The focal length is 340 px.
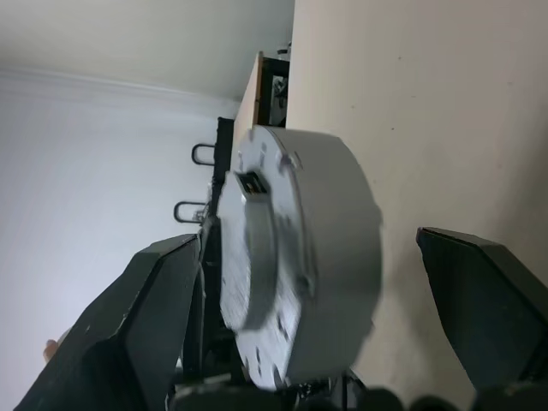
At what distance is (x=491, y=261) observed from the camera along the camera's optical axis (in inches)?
2.82

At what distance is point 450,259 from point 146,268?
0.237 feet

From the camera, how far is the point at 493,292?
70 mm

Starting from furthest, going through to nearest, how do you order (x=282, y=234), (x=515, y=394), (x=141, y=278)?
(x=282, y=234)
(x=141, y=278)
(x=515, y=394)

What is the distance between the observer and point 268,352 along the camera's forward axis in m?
0.11

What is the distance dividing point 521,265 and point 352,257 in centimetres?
3.5

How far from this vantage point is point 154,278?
0.224ft

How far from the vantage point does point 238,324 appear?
0.375 ft

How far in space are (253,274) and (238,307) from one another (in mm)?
20

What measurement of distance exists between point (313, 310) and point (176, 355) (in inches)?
1.33

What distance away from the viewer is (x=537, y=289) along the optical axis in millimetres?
65

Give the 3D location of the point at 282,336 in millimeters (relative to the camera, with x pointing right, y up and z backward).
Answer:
(4, -37, -97)

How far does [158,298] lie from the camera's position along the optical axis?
0.07 metres

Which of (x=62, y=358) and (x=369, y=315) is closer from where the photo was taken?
(x=62, y=358)

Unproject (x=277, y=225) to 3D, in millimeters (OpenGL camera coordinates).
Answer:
(2, -5, -91)

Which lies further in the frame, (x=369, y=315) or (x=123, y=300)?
(x=369, y=315)

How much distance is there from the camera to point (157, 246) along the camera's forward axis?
0.08 metres

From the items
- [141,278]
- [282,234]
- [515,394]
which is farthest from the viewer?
[282,234]

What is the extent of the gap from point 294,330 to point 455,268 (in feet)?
0.14

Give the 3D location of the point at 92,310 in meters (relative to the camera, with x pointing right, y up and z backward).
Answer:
(-0.032, -0.019, -0.061)

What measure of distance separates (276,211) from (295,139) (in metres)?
0.02

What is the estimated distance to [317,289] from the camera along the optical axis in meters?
0.08

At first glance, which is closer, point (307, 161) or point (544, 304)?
point (544, 304)
